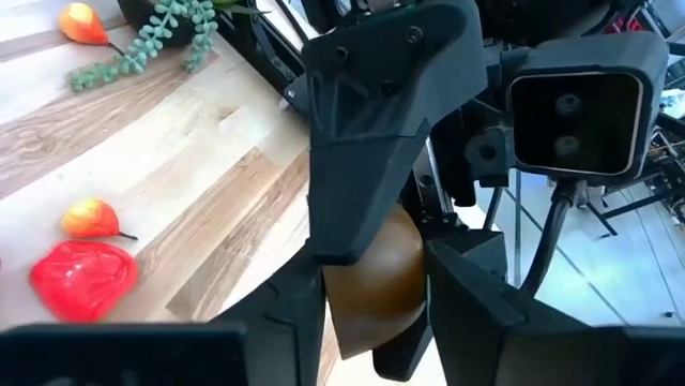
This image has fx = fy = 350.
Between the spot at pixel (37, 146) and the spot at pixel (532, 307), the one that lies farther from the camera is the spot at pixel (37, 146).
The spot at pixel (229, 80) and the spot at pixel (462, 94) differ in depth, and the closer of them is the spot at pixel (462, 94).
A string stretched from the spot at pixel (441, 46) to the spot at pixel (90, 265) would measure 25 cm.
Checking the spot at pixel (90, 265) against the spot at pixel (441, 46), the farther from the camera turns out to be the spot at pixel (90, 265).
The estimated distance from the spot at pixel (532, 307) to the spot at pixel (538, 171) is 11 cm.
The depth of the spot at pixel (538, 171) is 15 cm.
